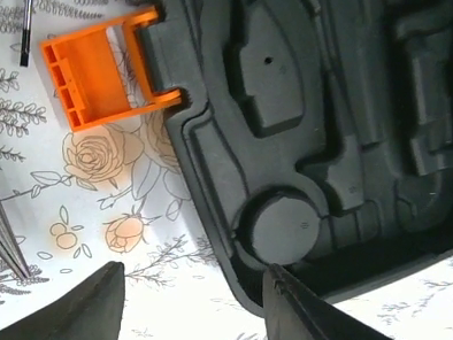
1. If a curtain were drawn across the photo starting from the right edge, would the slim precision driver near (28,43) be hidden before the centre is?
A: no
B: yes
A
2. Which way does the slim precision driver near (28,43) travel if it's shoved inward, toward the photo's middle, left or right?
A: right
B: left
A
